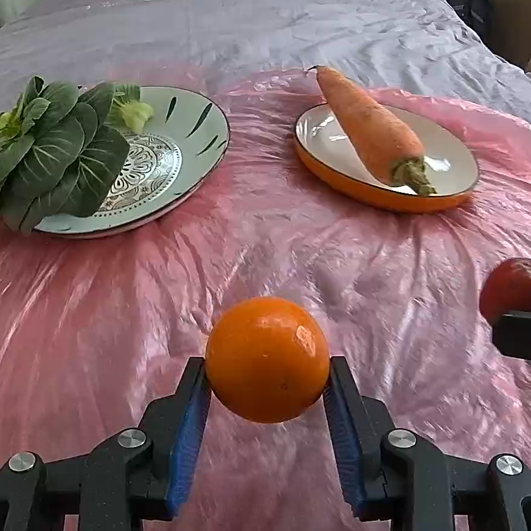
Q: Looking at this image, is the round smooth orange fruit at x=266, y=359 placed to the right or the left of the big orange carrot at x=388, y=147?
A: left
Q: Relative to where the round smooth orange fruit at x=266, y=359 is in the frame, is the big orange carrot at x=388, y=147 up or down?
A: up
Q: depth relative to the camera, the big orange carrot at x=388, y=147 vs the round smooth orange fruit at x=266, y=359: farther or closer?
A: farther
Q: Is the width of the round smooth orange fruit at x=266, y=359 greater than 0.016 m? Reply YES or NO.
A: YES
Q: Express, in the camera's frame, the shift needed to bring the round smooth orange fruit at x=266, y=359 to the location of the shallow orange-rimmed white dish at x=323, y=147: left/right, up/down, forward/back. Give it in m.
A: 0.050 right, 0.127 up and 0.198 forward
